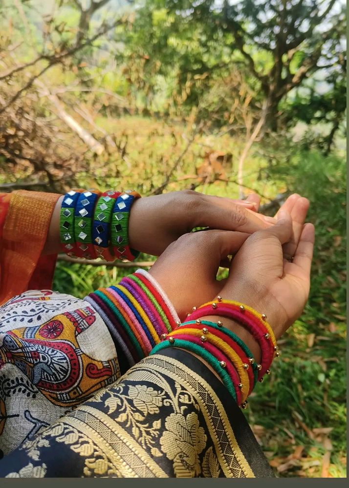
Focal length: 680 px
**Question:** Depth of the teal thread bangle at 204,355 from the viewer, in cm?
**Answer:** approximately 43.7 cm

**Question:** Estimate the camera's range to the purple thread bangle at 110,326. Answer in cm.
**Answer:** approximately 50.0 cm

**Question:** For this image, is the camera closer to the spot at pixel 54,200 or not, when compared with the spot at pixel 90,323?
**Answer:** no

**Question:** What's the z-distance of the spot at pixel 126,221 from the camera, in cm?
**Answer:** approximately 59.3 cm

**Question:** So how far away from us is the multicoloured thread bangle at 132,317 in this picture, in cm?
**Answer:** approximately 50.6 cm

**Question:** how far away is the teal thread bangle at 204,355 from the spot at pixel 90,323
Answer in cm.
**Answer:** approximately 9.8 cm

